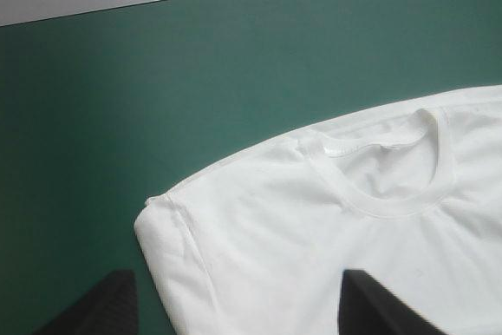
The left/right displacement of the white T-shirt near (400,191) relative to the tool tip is 7 in right.
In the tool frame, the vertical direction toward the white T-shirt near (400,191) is down.
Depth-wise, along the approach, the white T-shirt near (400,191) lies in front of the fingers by 13 in.
